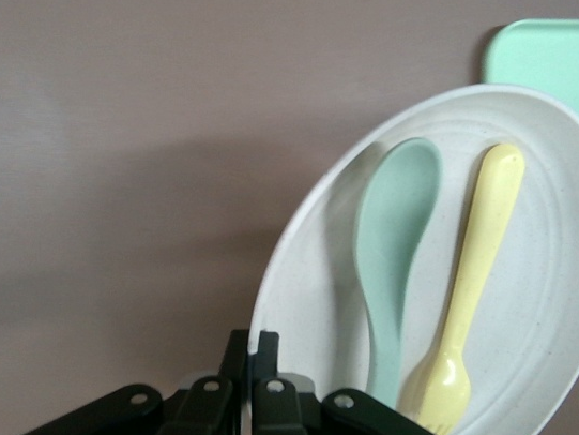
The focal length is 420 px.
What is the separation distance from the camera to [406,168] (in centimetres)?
14.3

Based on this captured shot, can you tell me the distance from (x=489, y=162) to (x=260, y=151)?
19.7 cm

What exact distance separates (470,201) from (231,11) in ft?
0.756

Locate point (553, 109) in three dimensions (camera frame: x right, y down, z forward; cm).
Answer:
(9.9, -4.0, 15.6)

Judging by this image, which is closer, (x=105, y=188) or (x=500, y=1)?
(x=105, y=188)

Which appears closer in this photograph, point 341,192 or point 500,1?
point 341,192

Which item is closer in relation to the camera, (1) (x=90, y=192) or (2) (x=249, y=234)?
(1) (x=90, y=192)

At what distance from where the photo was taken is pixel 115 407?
10.5 cm

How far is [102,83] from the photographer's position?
0.964 feet

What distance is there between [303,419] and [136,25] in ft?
0.946

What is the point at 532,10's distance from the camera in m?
0.368

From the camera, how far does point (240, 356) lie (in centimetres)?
14.1

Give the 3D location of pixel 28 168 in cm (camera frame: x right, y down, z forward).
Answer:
(-18.8, -3.5, 29.2)

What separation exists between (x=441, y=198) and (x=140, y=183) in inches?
8.95

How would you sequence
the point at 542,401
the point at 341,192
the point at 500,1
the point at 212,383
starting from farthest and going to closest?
the point at 500,1 → the point at 542,401 → the point at 341,192 → the point at 212,383

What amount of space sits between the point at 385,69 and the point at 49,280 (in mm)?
315

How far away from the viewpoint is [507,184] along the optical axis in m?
0.169

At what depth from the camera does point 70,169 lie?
0.299 metres

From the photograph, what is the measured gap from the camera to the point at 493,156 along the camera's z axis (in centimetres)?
16.6

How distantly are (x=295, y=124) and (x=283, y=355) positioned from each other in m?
0.217

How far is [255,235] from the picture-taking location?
343mm

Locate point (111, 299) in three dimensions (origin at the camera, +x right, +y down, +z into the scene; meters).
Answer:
(-0.140, 0.065, 0.323)

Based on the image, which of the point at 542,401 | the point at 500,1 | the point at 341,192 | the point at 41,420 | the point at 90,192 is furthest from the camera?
the point at 500,1
